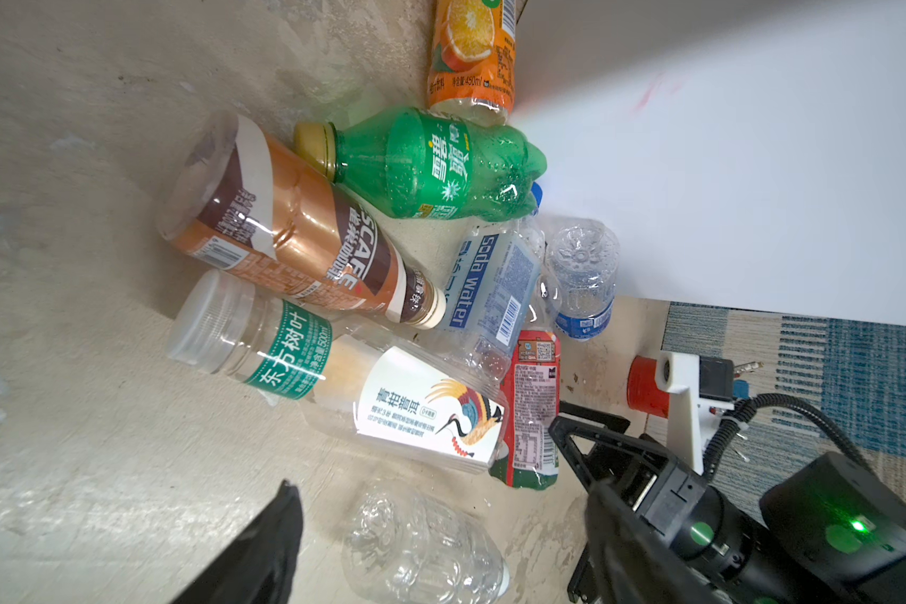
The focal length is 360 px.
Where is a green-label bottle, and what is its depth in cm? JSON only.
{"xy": [251, 341], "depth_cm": 15.2}
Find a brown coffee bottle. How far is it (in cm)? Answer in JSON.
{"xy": [284, 236], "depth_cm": 14.6}
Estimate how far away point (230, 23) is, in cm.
18.0
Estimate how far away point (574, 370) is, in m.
0.475
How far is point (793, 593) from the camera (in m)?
0.243
